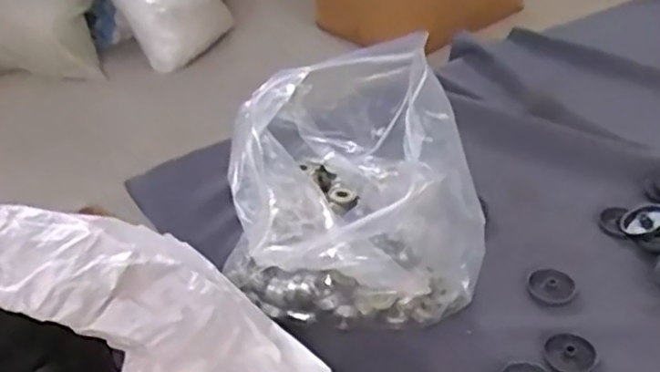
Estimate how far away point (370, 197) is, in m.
0.44
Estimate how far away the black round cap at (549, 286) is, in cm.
50.0
